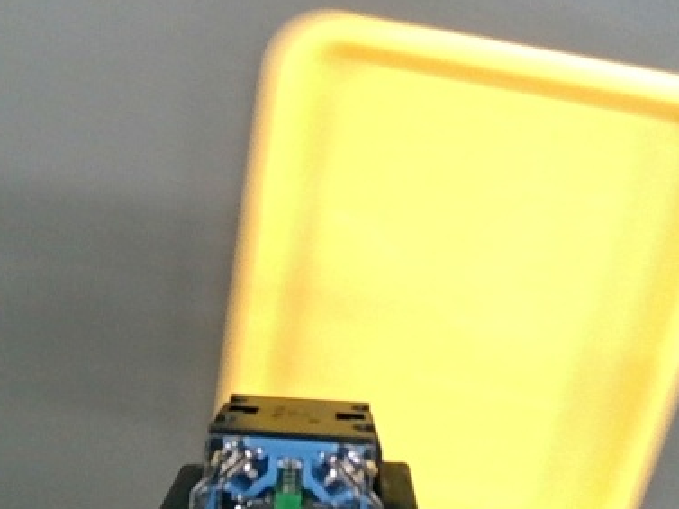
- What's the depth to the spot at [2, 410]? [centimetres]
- Approx. 46.8 centimetres.
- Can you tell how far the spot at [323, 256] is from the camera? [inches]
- Approx. 16.8 inches.
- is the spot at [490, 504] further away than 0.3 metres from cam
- Yes.
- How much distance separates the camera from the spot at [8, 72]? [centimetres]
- Approx. 40.6 centimetres.
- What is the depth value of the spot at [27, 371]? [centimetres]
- Approx. 45.9 centimetres.
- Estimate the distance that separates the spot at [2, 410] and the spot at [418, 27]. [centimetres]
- Approx. 36.8 centimetres.
